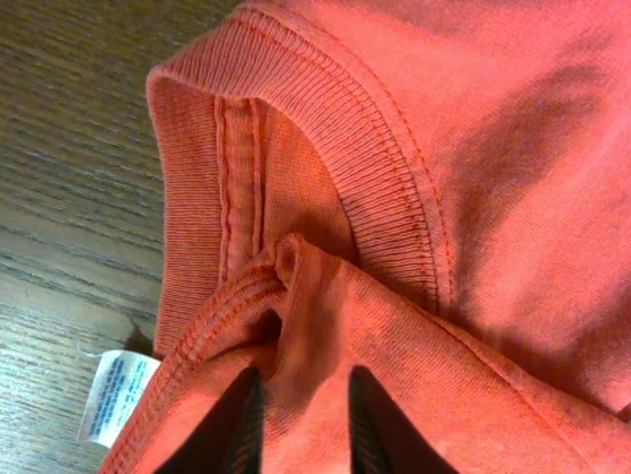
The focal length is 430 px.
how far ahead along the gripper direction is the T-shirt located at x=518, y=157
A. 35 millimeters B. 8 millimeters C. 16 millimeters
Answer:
A
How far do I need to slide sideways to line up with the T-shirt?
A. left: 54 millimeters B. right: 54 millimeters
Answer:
B
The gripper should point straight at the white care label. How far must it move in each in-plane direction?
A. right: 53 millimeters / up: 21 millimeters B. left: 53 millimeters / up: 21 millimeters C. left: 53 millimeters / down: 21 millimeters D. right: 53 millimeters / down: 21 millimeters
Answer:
C
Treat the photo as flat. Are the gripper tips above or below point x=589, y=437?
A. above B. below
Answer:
A
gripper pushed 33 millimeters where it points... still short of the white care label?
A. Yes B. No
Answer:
B
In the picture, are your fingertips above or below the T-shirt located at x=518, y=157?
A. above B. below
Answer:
B
